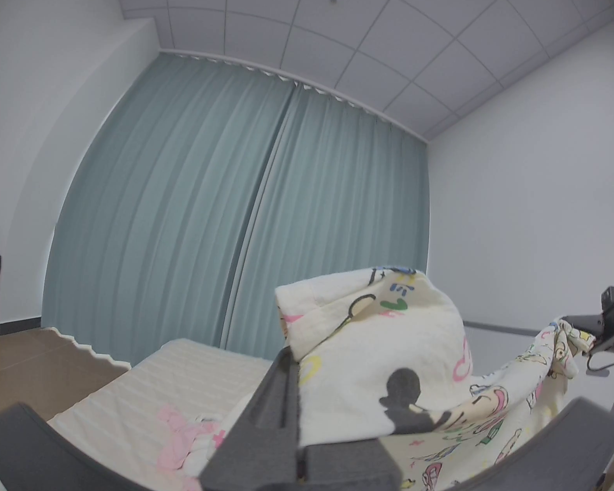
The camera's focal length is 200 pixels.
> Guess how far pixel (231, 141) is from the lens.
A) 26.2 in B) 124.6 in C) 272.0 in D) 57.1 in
D
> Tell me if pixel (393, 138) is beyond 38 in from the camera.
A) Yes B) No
A
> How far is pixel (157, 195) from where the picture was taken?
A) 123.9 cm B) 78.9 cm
A
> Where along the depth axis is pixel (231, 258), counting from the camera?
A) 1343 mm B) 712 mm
A
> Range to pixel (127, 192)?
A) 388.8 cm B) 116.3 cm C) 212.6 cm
B
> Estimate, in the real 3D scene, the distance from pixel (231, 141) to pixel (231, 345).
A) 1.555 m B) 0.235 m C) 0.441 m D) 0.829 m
A
